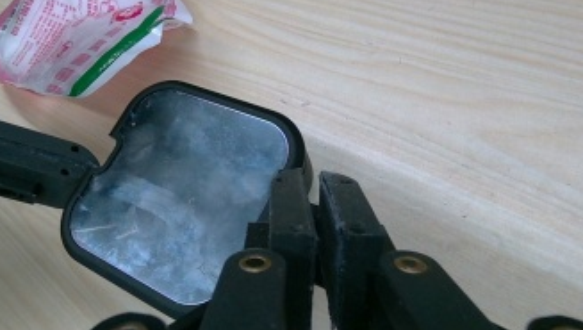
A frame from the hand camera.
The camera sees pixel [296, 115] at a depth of 0.24 m.
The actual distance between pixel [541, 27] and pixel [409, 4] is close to 0.07 m.
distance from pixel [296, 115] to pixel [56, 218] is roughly 0.17 m
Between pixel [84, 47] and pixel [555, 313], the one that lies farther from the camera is pixel [84, 47].
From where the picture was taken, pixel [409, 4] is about 0.25 m away.
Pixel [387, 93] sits 0.23 m from the camera.
